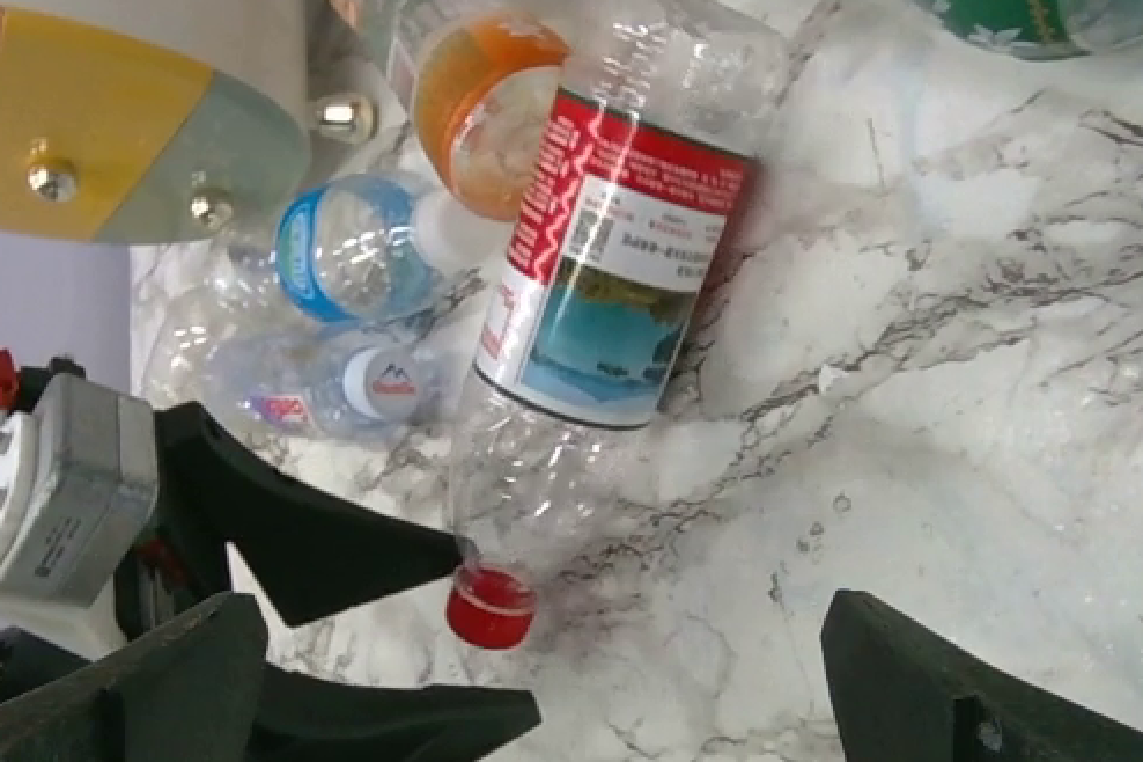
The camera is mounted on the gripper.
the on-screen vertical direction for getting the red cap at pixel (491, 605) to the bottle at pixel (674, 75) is up
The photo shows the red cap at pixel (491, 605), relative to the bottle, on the left.
